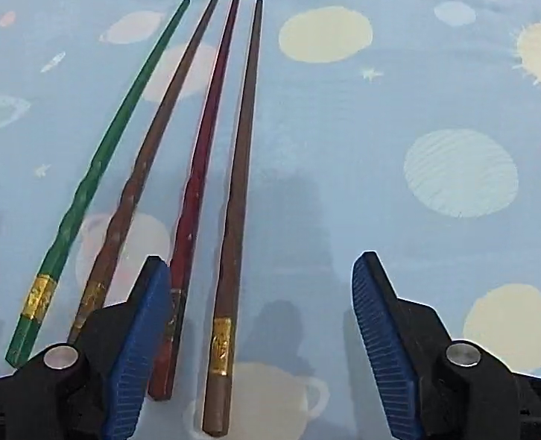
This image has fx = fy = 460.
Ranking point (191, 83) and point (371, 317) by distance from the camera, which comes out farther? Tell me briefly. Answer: Point (191, 83) is further away.
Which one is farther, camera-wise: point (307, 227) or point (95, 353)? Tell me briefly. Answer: I think point (307, 227).
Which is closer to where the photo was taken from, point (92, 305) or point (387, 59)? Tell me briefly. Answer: Point (92, 305) is the nearer one.
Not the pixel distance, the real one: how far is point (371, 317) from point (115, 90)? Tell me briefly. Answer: Straight line: 19.4 cm.
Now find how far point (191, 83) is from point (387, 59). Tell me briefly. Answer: approx 10.3 cm
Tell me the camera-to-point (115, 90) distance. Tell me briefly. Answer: The camera is 23.6 cm from point (115, 90).
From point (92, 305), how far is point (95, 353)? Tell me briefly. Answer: That's roughly 8.7 cm.
